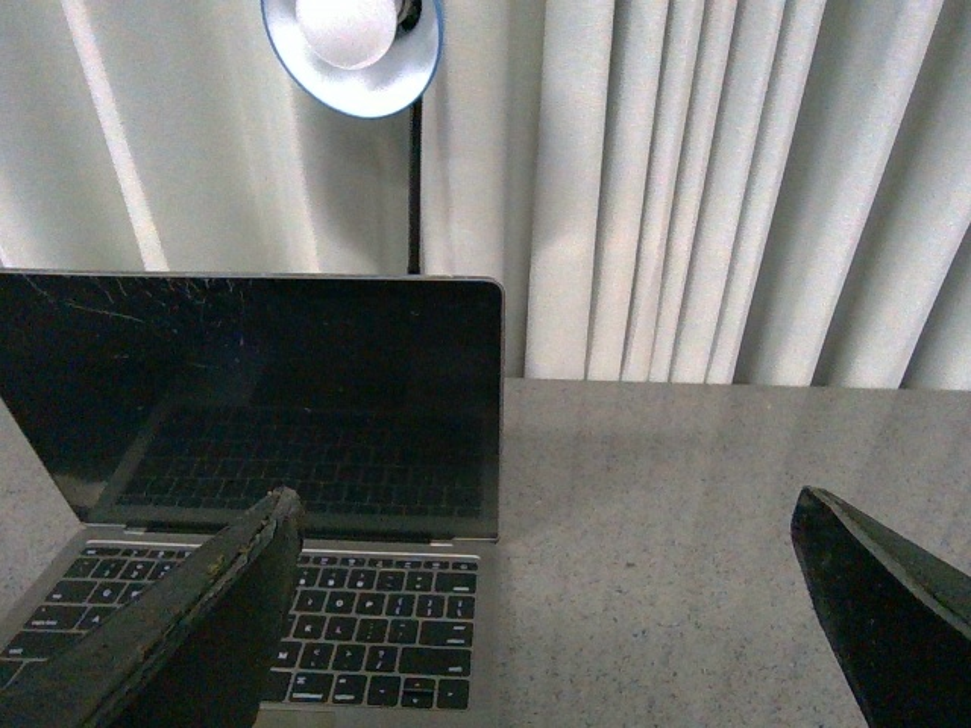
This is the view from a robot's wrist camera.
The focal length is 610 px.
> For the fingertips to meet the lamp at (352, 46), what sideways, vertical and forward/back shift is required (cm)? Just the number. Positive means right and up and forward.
[-8.9, +5.9, +33.0]
